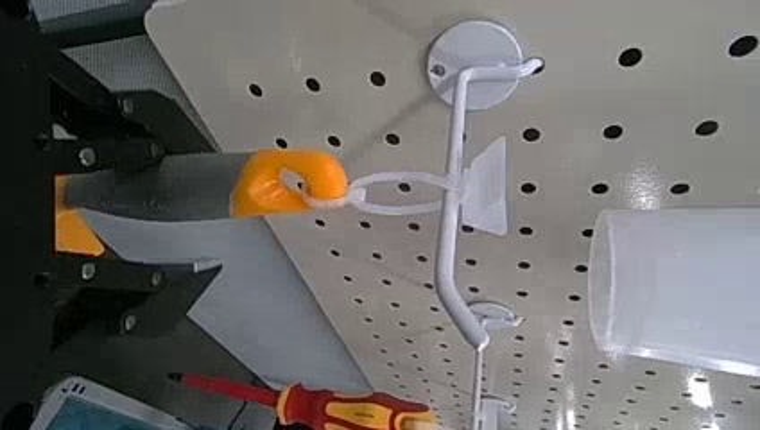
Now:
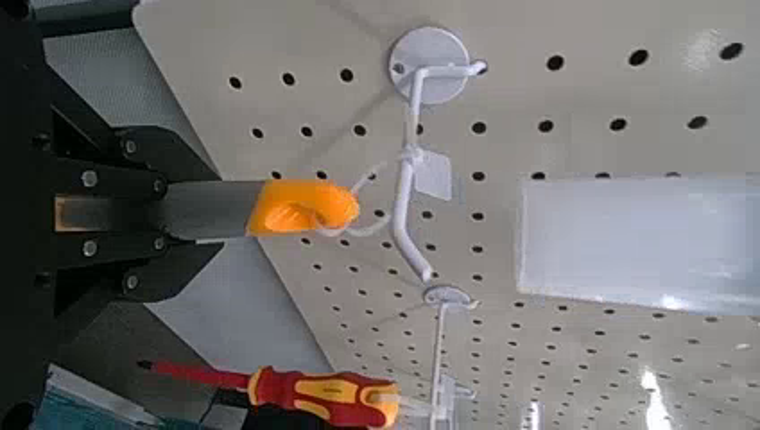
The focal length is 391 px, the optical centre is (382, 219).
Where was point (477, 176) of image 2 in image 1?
[527, 188]
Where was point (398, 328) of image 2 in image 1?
[434, 341]
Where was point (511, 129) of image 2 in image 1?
[570, 136]
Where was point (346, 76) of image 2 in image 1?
[377, 80]
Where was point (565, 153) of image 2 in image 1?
[635, 162]
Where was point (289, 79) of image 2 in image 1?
[313, 85]
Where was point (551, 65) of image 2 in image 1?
[624, 60]
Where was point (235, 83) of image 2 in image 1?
[256, 90]
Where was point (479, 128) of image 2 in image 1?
[531, 135]
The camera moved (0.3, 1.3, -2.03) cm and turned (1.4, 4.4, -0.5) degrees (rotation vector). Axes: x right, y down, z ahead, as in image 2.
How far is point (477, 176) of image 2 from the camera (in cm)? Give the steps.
Same point in image 1: (527, 188)
Lens distortion: small
With the camera's turn undone = (527, 188) rotated by (-1.4, -4.4, 0.5) degrees = (494, 199)
Shift in y = 199 - 176 = 23 px
Pixels from centre = 199 - 219 = -20 px
Depth = (focal length × move down - pixels from centre × move ahead) / shift = (391 × 1.3 - (-20) × (-2.03)) / 23 = (508.3 - 40.6) / 23 = 467.7 / 23 = 20.3 cm
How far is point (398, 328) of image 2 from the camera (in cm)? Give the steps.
Same point in image 1: (434, 341)
Lens distortion: small
With the camera's turn undone = (434, 341) rotated by (-1.4, -4.4, 0.5) degrees = (403, 351)
Shift in y = 351 - 328 = 23 px
Pixels from centre = 351 - 219 = 132 px
Depth = (focal length × move down - pixels from centre × move ahead) / shift = (391 × 1.3 - 132 × (-2.03)) / 23 = (508.3 - (-267.96)) / 23 = 776.26 / 23 = 33.8 cm
